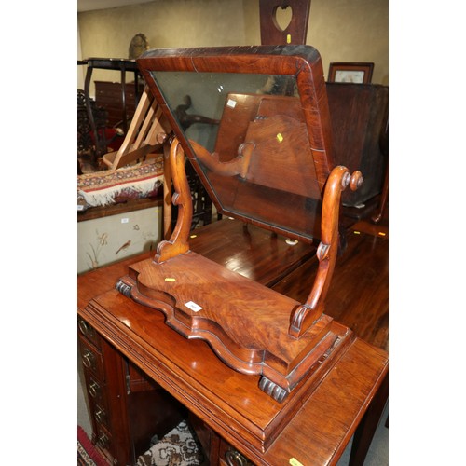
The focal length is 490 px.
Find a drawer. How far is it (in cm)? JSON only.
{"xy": [91, 359], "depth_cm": 128.8}
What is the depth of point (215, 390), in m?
0.92
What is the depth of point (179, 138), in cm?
111.2
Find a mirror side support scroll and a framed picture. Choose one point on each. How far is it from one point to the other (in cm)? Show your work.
Mirror side support scroll: at (325, 251), depth ≈ 93.4 cm
Framed picture: at (349, 73), depth ≈ 355.0 cm
Offset across the image ≈ 136.4 cm
Depth offset = 355.0 − 93.4 = 261.6 cm
Distance = √(offset across the image² + depth offset²) = √(136.4² + 261.6²) = 295.0 cm
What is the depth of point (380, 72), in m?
3.35
